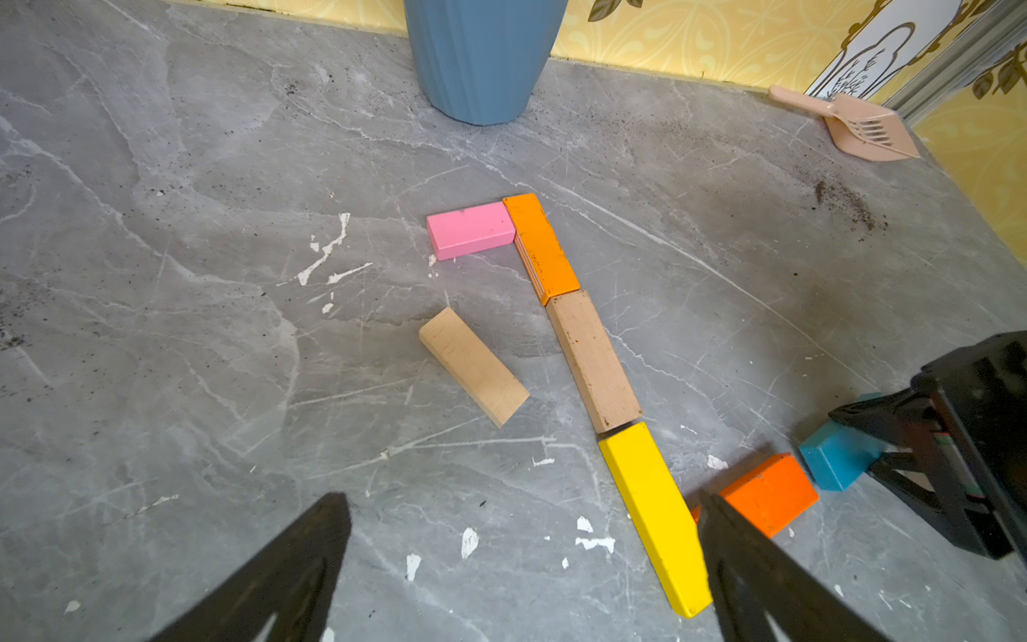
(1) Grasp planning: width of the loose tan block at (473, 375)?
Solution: 0.027 m
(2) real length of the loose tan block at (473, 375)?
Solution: 0.074 m
